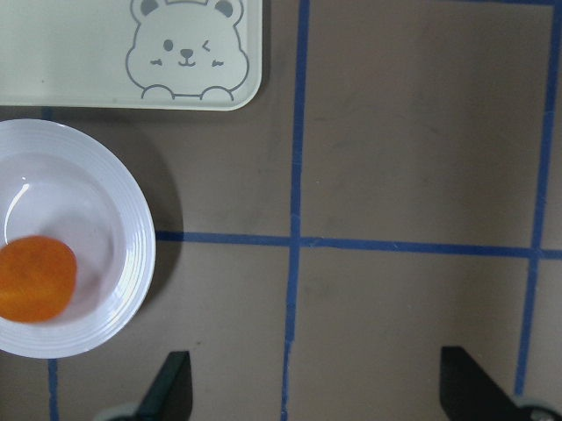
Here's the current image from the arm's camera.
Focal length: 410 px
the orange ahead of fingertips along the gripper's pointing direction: 0.199m.
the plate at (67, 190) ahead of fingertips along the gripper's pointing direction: 0.241m.
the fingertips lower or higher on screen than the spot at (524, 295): Lower.
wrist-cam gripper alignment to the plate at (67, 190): Left by 0.223m; up by 0.056m.
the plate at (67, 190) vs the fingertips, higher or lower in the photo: Higher.
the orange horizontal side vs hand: Left.
